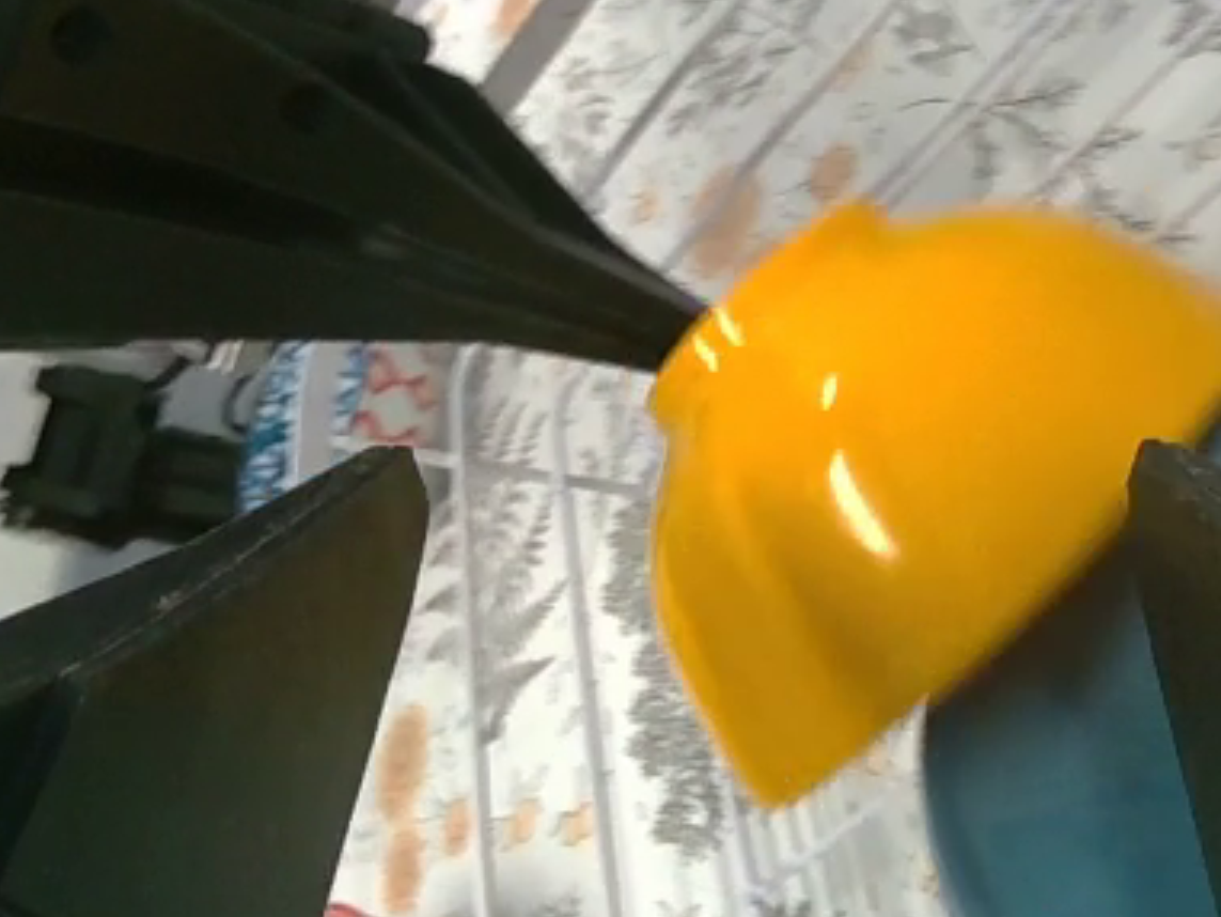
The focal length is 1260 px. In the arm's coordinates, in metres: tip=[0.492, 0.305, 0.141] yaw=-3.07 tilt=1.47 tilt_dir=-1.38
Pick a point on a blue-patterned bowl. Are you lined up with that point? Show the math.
Blue-patterned bowl: at (1059, 806)
Where the gripper would land if it went straight down: (868, 505)
Offset right in the picture ≈ -0.003 m
Offset up in the picture ≈ -0.032 m
Picture right, in the arm's axes = (cos(yaw), sin(yaw)) = (cos(-3.07), sin(-3.07)) = (-0.997, -0.072)
Picture up, in the arm's axes = (-sin(yaw), cos(yaw)) = (0.072, -0.997)
Move = offset right × picture right + offset up × picture up = -0.003 × (-0.997, -0.072) + (-0.032) × (0.072, -0.997) = (0.001, 0.032) m
Goal = tip + move = (0.492, 0.305) + (0.001, 0.032) = (0.493, 0.337) m
Length of the move = √(0.001² + 0.032²) = 0.032 m
Lined up (within 0.02 m)? 0.032 ≥ 0.02, so no
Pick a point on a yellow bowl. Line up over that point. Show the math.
Yellow bowl: at (908, 415)
Where the gripper would land if it went straight down: (868, 505)
Offset right in the picture ≈ 0.006 m
Offset up in the picture ≈ 0.011 m
Picture right, in the arm's axes = (cos(yaw), sin(yaw)) = (cos(-3.07), sin(-3.07)) = (-0.997, -0.072)
Picture up, in the arm's axes = (-sin(yaw), cos(yaw)) = (0.072, -0.997)
Move = offset right × picture right + offset up × picture up = 0.006 × (-0.997, -0.072) + 0.011 × (0.072, -0.997) = (-0.005, -0.011) m
Goal = tip + move = (0.492, 0.305) + (-0.005, -0.011) = (0.487, 0.294) m
Length of the move = √((-0.005)² + (-0.011)²) = 0.012 m
Already lined up (within 0.02 m)? 0.012 < 0.02, so yes
